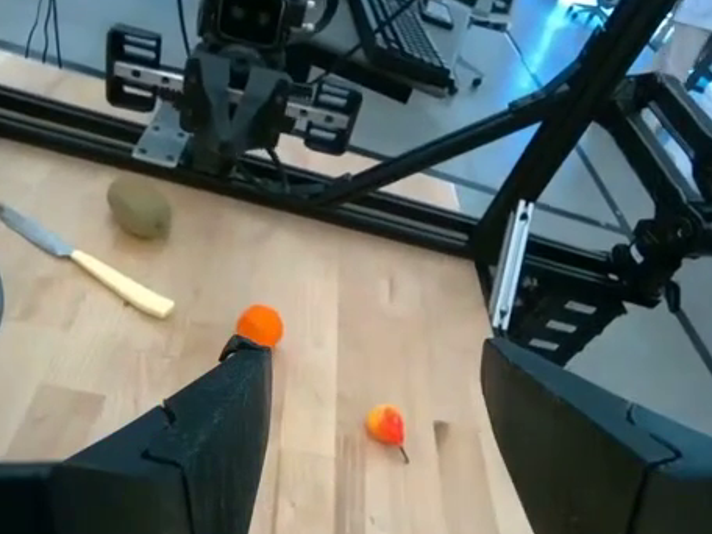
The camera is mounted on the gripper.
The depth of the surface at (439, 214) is 69 cm.
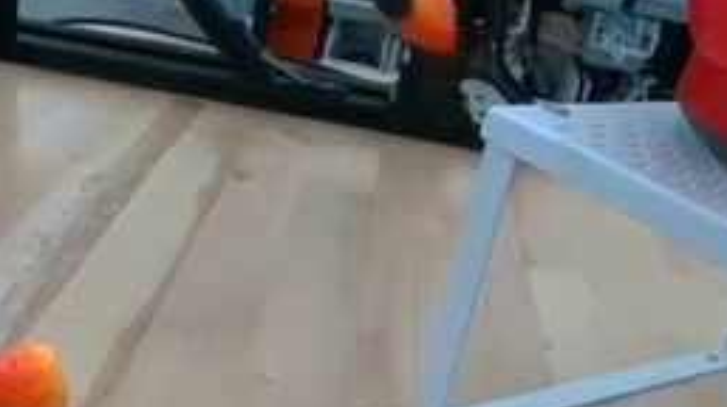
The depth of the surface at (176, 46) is 79 cm.
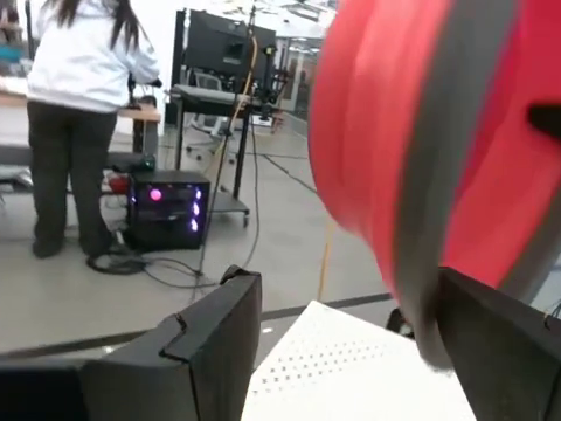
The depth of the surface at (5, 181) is 259 cm.
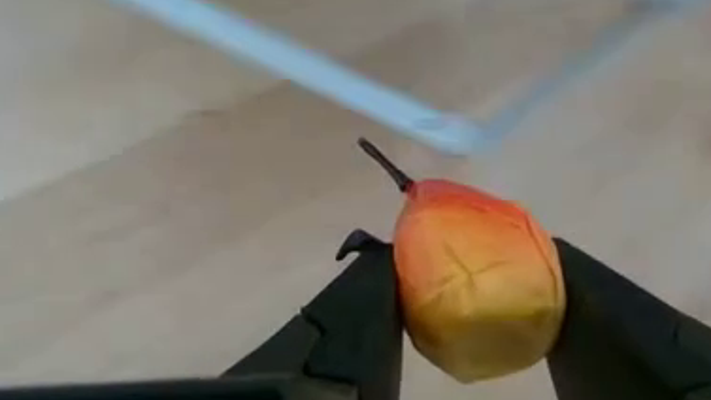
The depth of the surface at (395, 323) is 8 cm.
